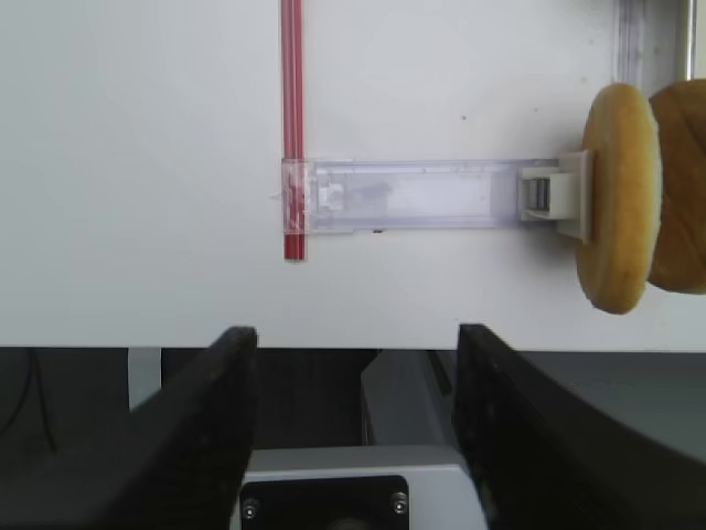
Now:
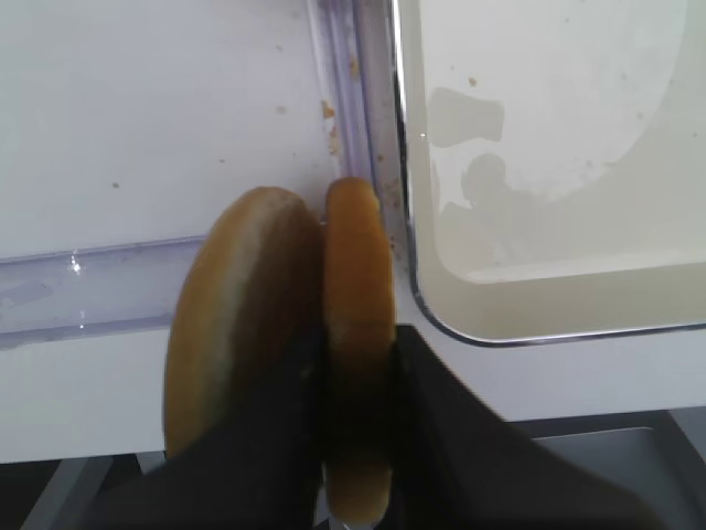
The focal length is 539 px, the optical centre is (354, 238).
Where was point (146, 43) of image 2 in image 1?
[513, 29]
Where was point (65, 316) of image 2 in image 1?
[396, 211]
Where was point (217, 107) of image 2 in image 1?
[545, 72]
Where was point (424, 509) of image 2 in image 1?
on the gripper
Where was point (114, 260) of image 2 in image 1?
[445, 171]
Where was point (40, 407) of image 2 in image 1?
[347, 290]
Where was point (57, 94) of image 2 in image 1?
[449, 53]
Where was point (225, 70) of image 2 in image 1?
[556, 50]
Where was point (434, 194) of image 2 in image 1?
hidden
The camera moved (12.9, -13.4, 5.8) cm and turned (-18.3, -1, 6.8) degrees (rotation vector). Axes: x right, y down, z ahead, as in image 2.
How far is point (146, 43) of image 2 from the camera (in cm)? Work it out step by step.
In image 1: (513, 29)
Lens distortion: small
Without the rotation = (513, 29) rotated by (18.3, 1, -6.8) degrees = (516, -232)
Shift in x = 516 - 146 = 370 px
Pixels from centre = 516 - 354 = 162 px
Depth = (focal length * move right - pixels from centre * move ahead) / shift = (539 * 12.9 - 162 * 5.8) / 370 = (6953.1 - 939.6) / 370 = 6013.5 / 370 = 16.3 cm
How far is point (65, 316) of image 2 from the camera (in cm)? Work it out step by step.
In image 1: (396, 211)
Lens distortion: small
Without the rotation = (396, 211) rotated by (18.3, 1, -6.8) degrees = (394, 24)
Shift in x = 394 - 65 = 329 px
Pixels from centre = 394 - 354 = 40 px
Depth = (focal length * move right - pixels from centre * move ahead) / shift = (539 * 12.9 - 40 * 5.8) / 329 = (6953.1 - 232) / 329 = 6721.1 / 329 = 20.4 cm
